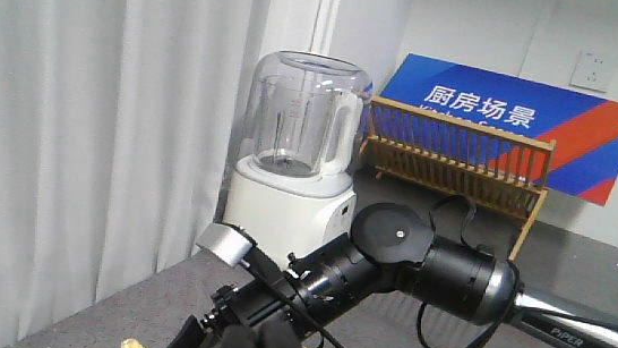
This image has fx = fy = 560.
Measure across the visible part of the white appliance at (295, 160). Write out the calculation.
Physical size ≈ 19.4 cm
Opposite edges: (240, 148), (345, 171)
Size in the image = √((345 − 240)² + (171 − 148)²) = 107 px
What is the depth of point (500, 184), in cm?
130.1
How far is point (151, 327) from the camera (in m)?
0.80
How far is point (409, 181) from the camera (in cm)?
155.5
